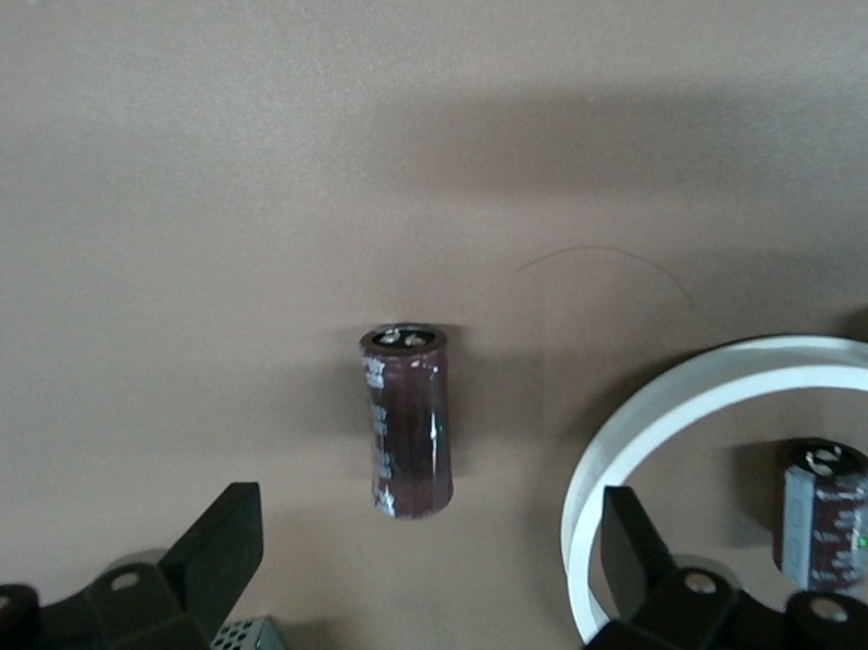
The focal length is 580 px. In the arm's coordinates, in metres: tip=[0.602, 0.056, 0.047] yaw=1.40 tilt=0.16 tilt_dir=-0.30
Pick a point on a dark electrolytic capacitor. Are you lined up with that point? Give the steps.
Dark electrolytic capacitor: pixel (407, 419)
Where the gripper would land: (439, 459)
Error right in the picture ≈ -0.010 m
Error up in the picture ≈ 0.017 m
Picture right, in the arm's axes = (cos(yaw), sin(yaw)) = (cos(1.40), sin(1.40)) = (0.170, 0.985)
Picture up, in the arm's axes = (-sin(yaw), cos(yaw)) = (-0.985, 0.170)
Move = error right * picture right + error up * picture up = -0.010 * (0.170, 0.985) + 0.017 * (-0.985, 0.170) = (-0.018, -0.007) m
Goal = tip + move = (0.602, 0.056) + (-0.018, -0.007) = (0.584, 0.049) m
Length of the move = sqrt((-0.018)^2 + (-0.007)^2) = 0.019 m
Lined up (within 0.02 m)? 0.019 < 0.02, so yes
